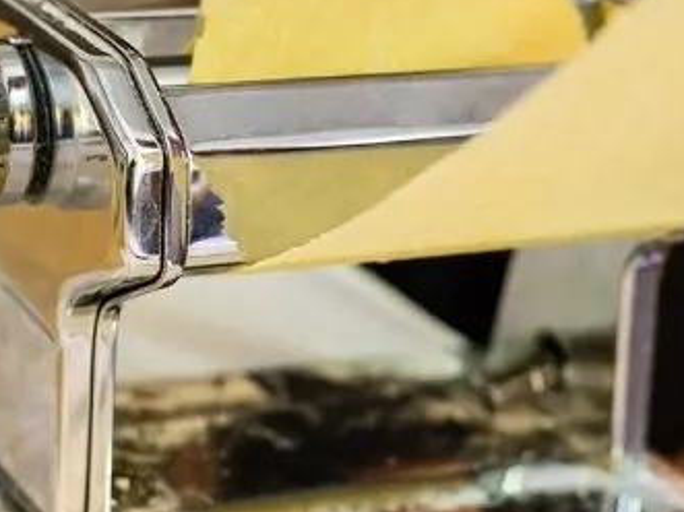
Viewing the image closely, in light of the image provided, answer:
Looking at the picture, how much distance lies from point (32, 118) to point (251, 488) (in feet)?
0.48

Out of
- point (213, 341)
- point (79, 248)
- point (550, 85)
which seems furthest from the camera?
point (213, 341)

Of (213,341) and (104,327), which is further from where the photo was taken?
(213,341)

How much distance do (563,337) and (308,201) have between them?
0.15m

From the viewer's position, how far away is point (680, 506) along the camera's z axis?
0.64m

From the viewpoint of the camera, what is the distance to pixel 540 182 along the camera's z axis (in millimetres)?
538

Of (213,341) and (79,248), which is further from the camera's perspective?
(213,341)

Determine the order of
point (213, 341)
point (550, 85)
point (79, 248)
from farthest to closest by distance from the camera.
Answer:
point (213, 341)
point (79, 248)
point (550, 85)

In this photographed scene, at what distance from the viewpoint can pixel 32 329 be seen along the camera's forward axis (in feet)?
1.98

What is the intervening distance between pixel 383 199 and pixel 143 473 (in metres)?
0.14

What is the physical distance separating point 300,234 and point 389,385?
0.52ft

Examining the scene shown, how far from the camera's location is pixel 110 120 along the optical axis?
54cm

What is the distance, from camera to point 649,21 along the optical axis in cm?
46

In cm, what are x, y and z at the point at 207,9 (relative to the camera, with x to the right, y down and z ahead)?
(-4, -7, 60)

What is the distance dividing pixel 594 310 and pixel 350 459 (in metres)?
0.09

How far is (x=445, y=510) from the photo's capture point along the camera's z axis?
635 millimetres

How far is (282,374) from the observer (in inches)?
28.0

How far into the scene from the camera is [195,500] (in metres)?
0.63

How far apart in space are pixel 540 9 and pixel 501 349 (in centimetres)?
13

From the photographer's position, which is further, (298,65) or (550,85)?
(298,65)

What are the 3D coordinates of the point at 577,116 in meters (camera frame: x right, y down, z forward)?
(0.05, -0.03, 0.50)

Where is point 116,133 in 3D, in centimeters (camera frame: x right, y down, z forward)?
(-6, -3, 53)

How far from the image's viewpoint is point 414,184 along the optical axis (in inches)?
20.2
